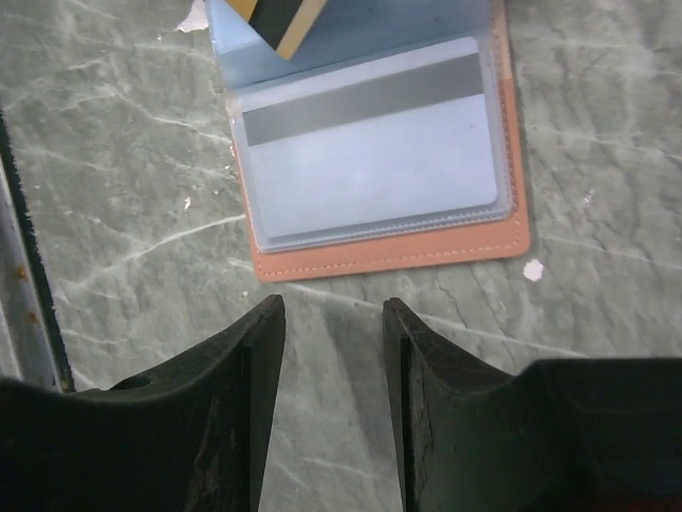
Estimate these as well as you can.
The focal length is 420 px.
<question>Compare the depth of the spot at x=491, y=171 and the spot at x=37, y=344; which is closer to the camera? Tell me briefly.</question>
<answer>The spot at x=491, y=171 is nearer.</answer>
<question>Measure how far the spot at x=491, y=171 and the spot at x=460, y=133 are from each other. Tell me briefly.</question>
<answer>Around 0.016 m.</answer>
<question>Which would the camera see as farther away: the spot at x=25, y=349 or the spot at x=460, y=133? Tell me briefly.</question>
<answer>The spot at x=25, y=349, it's more distant.</answer>
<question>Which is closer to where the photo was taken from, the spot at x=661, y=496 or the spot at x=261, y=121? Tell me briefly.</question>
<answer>It's the spot at x=661, y=496.</answer>
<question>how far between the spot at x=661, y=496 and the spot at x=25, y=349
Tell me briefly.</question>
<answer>~0.279 m</answer>
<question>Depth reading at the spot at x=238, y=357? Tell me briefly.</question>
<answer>Depth: 0.093 m.</answer>
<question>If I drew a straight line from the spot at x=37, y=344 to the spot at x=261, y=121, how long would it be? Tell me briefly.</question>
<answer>My estimate is 0.177 m.</answer>
